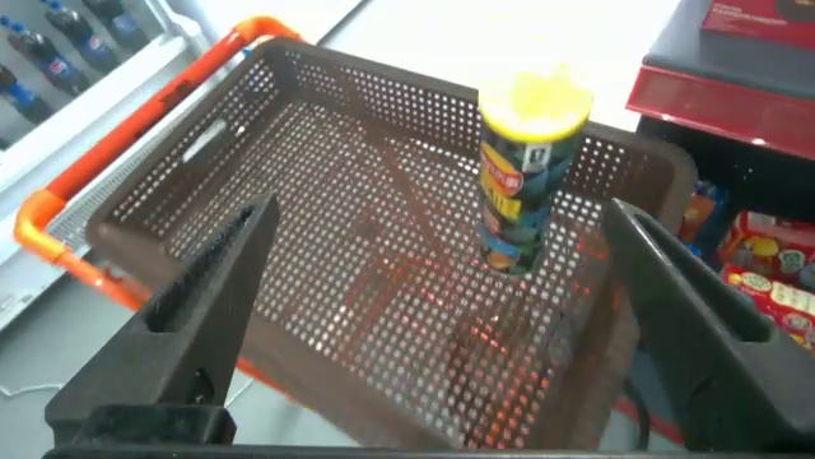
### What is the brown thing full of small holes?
It is a shallow plastic basket.

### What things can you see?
I can see a brown perforated basket, a canister with a yellow lid, an orange-red bar, dark bottles, red packages and two gripper fingers.

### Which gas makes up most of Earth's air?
Nitrogen

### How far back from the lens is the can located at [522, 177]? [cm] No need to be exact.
29

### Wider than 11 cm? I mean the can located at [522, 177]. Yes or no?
No.

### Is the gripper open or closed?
The gripper is open, with its two fingers spread wide apart.

